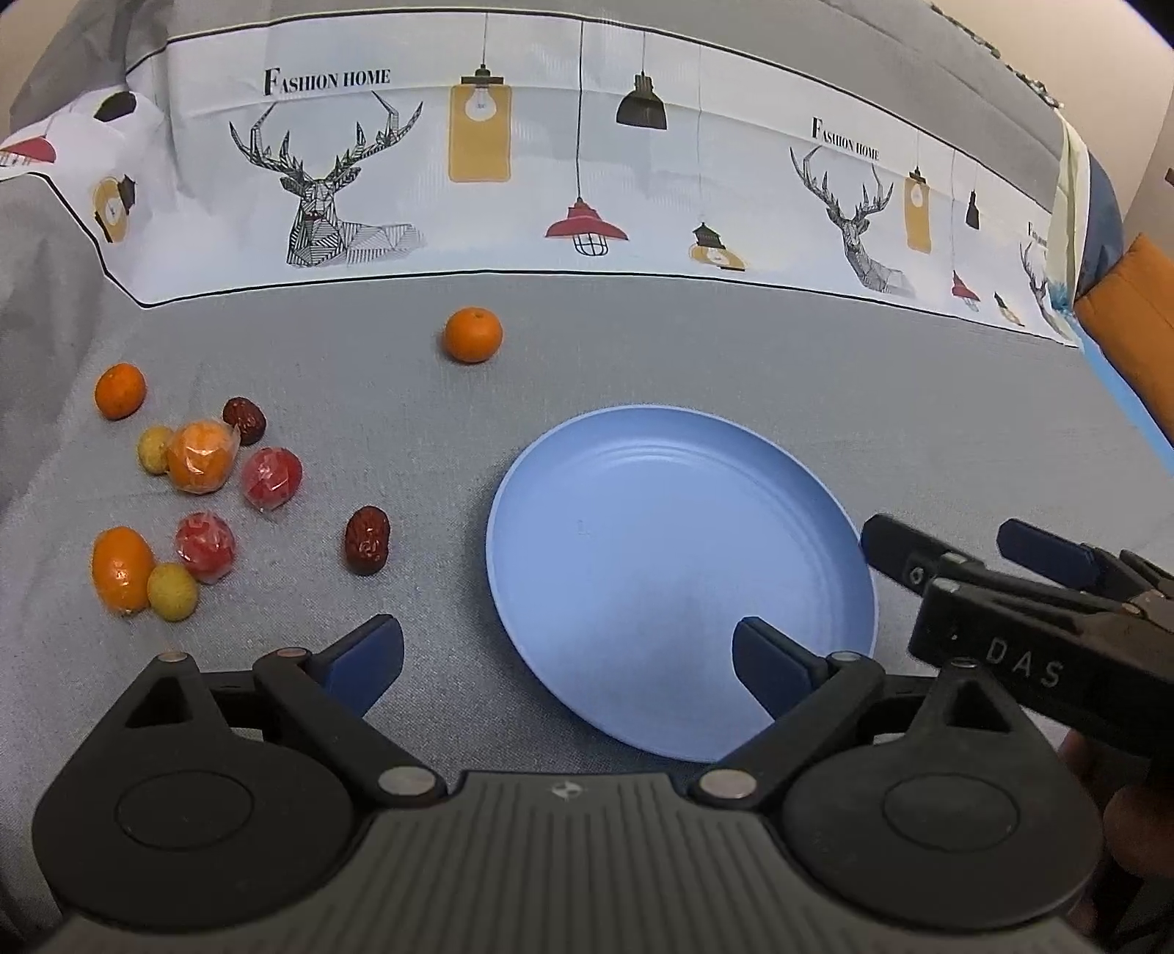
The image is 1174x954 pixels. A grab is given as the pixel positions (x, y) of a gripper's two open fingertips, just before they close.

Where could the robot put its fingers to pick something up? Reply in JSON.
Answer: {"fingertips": [[413, 353], [528, 330]]}

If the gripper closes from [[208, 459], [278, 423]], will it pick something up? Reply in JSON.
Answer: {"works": false, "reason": "misses"}

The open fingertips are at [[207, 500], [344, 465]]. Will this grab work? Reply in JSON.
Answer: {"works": false, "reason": "blocked"}

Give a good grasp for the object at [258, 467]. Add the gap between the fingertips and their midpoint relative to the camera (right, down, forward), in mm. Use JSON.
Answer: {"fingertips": [[238, 509], [316, 471]], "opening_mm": 48, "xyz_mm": [-154, -1, 256]}

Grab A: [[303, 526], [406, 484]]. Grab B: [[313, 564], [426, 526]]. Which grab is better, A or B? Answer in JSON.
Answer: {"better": "B", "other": "misses"}

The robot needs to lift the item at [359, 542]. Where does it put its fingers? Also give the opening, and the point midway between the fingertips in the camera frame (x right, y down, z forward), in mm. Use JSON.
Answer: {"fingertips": [[327, 543], [412, 548]], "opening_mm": 43, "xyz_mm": [-97, 26, 250]}

